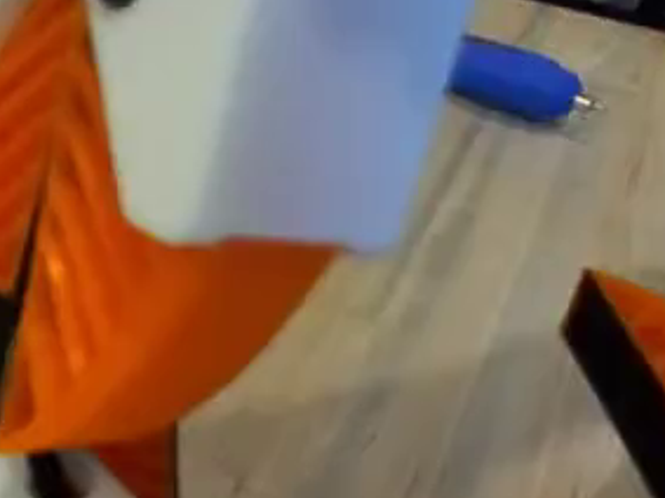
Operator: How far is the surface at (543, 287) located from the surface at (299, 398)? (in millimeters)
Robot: Around 179 mm
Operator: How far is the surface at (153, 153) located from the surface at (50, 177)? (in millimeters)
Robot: Around 38 mm
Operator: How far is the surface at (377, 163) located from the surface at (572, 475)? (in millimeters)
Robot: Around 321 mm
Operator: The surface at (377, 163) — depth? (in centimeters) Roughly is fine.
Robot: Around 11 cm
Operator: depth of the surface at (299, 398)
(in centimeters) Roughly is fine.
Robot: Around 40 cm
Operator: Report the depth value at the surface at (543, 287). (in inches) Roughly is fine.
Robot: Around 20 in
